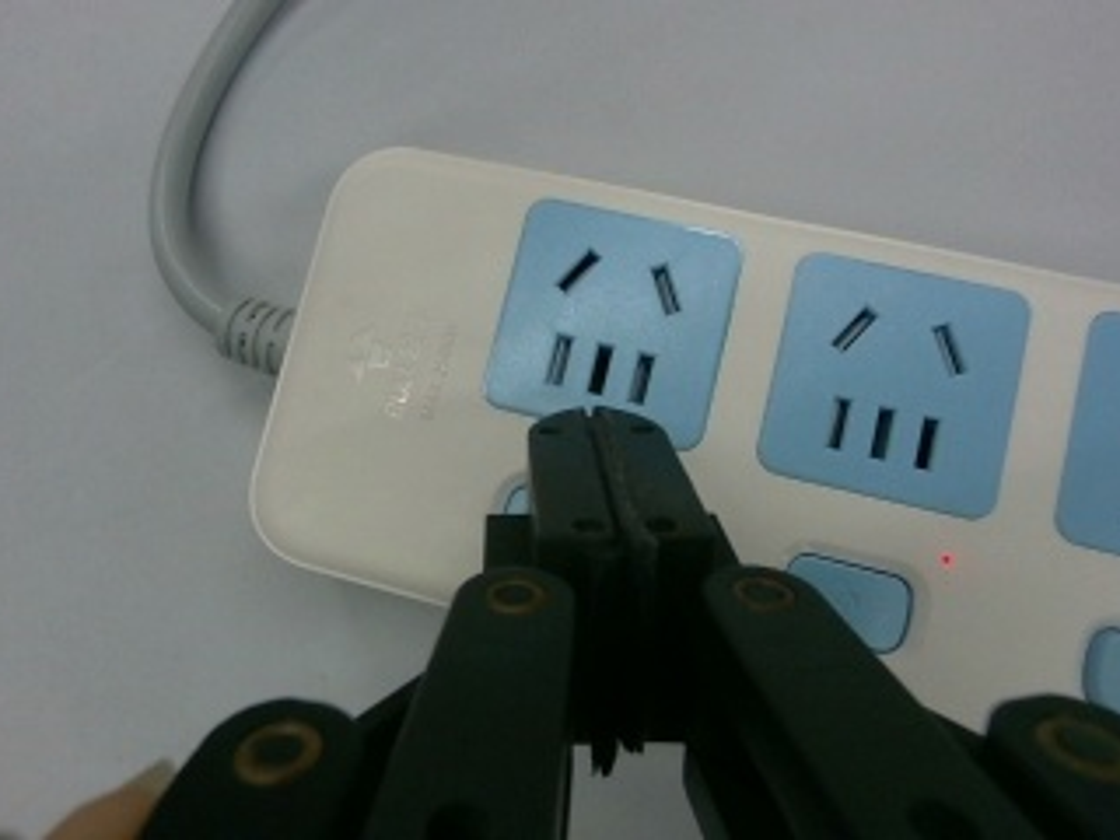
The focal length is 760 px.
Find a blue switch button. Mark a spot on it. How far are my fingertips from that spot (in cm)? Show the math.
Where the fingertips would meet: pixel (597, 464), depth ≈ 11.2 cm
Blue switch button: pixel (866, 593), depth ≈ 10.8 cm
Forward = object depth − fingertip depth = 10.8 − 11.2 = -0.4 cm
Right of the fingertips ≈ 3.8 cm
Down from the fingertips ≈ 1.8 cm
Straight-line distance = √(forward² + right² + down²) = √((-0.4)² + 3.8² + 1.8²) = 4.2 cm
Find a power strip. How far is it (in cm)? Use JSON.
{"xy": [967, 428], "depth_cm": 10.9}
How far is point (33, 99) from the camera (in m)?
0.167
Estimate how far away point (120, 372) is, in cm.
15.7
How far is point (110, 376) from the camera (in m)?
0.157
